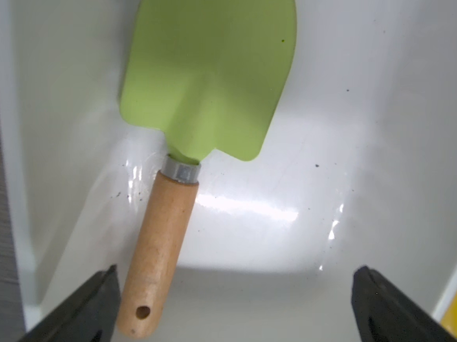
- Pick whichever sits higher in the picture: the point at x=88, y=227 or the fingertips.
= The point at x=88, y=227
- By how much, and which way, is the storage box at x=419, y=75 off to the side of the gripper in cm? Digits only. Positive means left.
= -9.5
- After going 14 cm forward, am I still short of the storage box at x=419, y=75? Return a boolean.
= False
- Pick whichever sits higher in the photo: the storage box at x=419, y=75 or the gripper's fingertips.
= The storage box at x=419, y=75
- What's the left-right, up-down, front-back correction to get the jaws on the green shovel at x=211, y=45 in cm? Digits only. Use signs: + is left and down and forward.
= 0.8, -6.9, 6.3
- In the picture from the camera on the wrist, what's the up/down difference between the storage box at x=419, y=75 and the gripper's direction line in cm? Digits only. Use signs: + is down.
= -5.5
